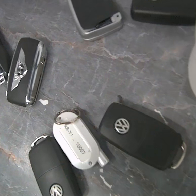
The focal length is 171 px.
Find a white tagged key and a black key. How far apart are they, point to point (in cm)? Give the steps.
White tagged key: pixel (76, 143), depth ~ 15.5 cm
Black key: pixel (55, 175), depth ~ 15.3 cm
Gap in the image plane ~ 3.3 cm
Depth gap = 15.5 - 15.3 = 0.2 cm
Straight-line distance = sqrt(gap in the image plane**2 + depth gap**2) = sqrt(3.3**2 + 0.2**2) = 3.3 cm
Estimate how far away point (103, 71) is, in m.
0.17
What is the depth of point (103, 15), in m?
0.16
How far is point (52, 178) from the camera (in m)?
0.15
